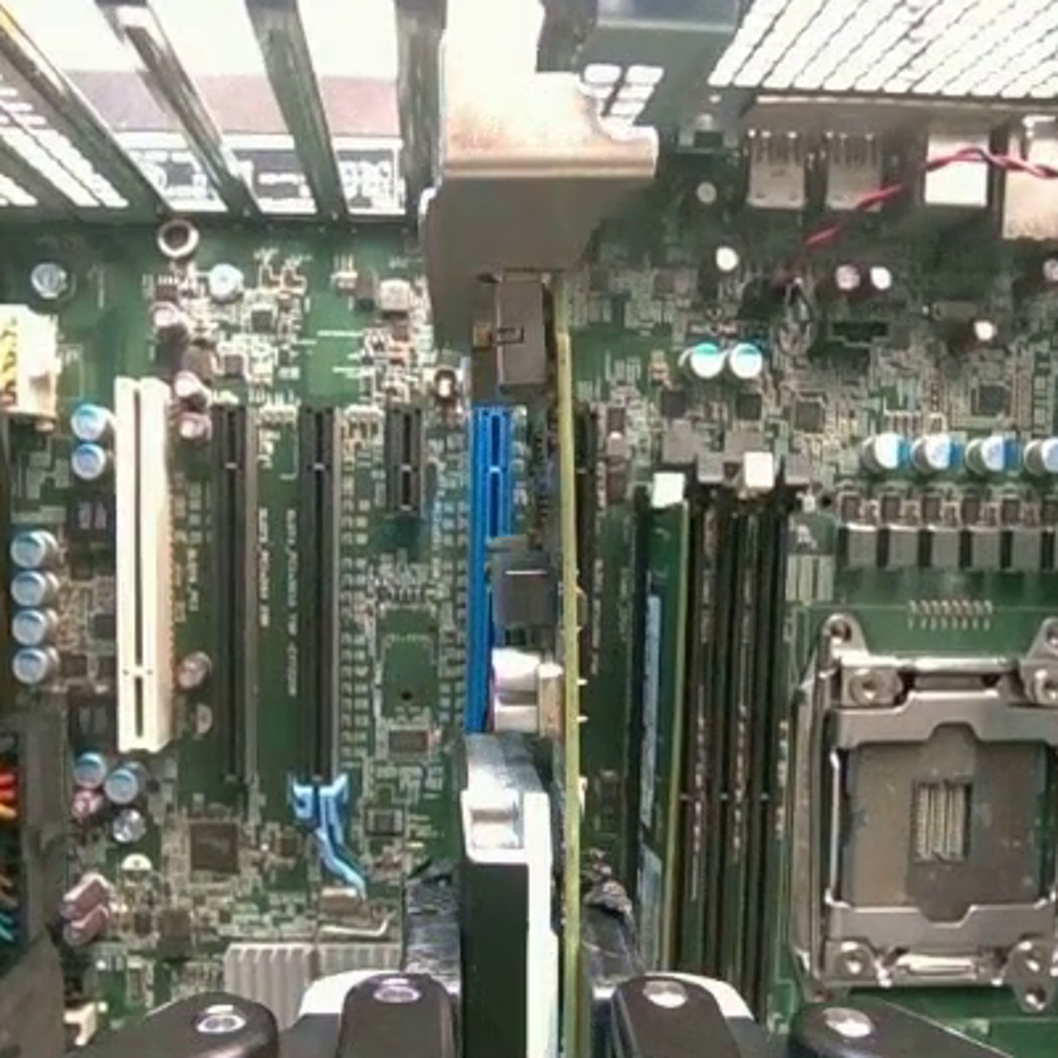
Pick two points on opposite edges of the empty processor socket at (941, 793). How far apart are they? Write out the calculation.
Real span ≈ 8.3 cm
Edge pixels: (932, 985), (948, 658)
Apparent span = √((948 - 932)² + (985 - 658)²) = 327 px
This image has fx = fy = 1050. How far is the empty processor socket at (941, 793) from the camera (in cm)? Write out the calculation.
Depth = focal length · real span / apparent span = 1050 · 8.3 / 327 = 26.7 cm
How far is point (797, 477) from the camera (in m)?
0.236
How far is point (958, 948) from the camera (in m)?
0.262
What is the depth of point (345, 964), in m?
0.257
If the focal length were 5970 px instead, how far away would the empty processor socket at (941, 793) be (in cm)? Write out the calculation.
Depth = focal length · real span / apparent span = 5970 · 8.3 / 327 = 151.5 cm
